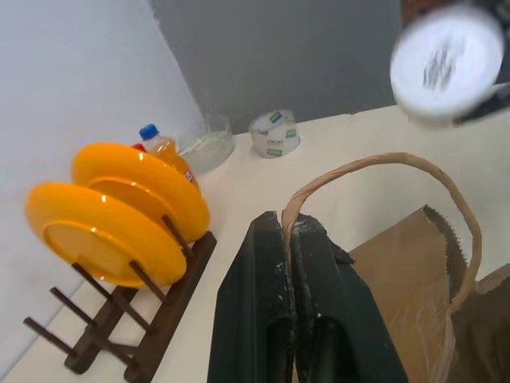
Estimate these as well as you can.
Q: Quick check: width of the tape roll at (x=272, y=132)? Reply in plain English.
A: The width across the tape roll at (x=272, y=132) works out to 8.7 centimeters.
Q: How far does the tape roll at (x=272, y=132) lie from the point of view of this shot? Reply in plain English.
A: The camera is separated from the tape roll at (x=272, y=132) by 57.9 centimeters.
